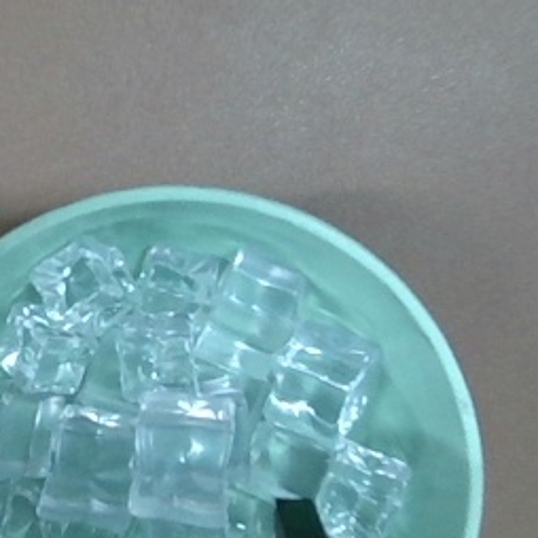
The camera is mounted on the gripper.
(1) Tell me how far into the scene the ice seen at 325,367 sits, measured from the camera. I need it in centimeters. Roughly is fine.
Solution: It's 20 centimeters away.
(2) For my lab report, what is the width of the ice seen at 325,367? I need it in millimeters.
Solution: Something like 24 millimeters.
